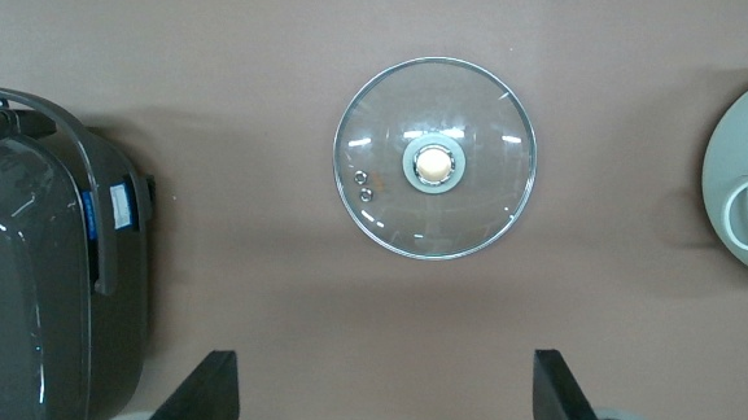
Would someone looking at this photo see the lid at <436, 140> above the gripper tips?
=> Yes.
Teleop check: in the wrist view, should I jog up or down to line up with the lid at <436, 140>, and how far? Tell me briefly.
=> Around 6.1 centimetres up, I think.
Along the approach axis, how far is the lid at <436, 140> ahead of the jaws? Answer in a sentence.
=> It's 43.3 centimetres.
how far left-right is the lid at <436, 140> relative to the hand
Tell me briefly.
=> 3.0 centimetres right, roughly.
